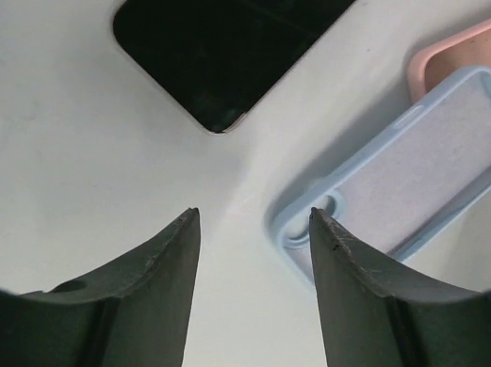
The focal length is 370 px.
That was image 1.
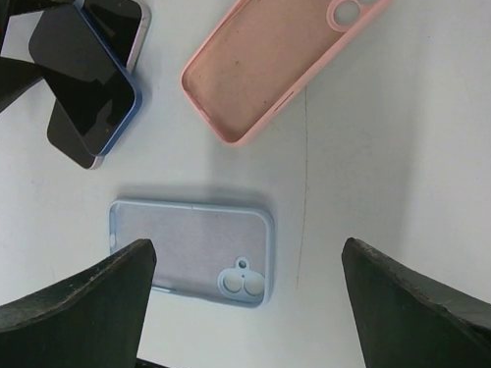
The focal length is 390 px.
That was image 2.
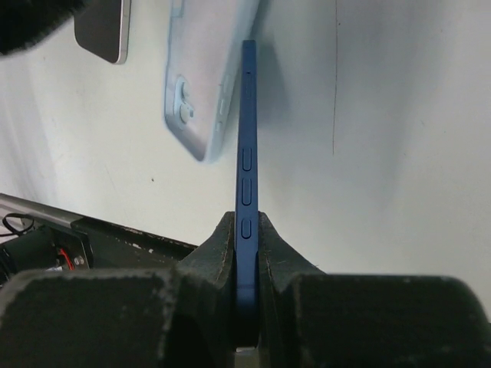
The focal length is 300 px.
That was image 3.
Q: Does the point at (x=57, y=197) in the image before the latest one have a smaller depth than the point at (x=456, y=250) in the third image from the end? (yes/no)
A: no
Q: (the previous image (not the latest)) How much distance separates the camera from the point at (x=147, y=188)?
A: 32.3 cm
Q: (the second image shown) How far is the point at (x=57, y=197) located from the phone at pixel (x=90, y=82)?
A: 12.2 cm
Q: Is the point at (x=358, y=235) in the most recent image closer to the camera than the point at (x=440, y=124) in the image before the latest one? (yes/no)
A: yes
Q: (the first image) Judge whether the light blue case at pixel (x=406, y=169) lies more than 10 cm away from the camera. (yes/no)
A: yes
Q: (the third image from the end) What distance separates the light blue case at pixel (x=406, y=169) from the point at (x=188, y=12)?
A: 15.5 cm
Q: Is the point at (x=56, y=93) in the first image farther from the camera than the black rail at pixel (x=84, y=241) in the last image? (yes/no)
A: no
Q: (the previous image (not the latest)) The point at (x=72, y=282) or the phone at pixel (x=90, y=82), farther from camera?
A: the phone at pixel (x=90, y=82)
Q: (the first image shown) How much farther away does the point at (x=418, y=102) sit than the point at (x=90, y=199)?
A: 3.4 cm
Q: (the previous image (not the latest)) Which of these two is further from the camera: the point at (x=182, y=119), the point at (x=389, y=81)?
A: the point at (x=182, y=119)
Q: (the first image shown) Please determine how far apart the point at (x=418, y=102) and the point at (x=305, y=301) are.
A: 13.3 cm
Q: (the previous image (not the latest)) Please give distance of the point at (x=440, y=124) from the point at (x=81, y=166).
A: 28.7 cm
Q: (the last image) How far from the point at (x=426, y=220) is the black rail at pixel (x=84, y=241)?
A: 40.1 cm
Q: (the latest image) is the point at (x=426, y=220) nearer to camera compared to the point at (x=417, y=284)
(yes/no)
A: no
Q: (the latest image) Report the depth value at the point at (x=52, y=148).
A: 39.1 cm
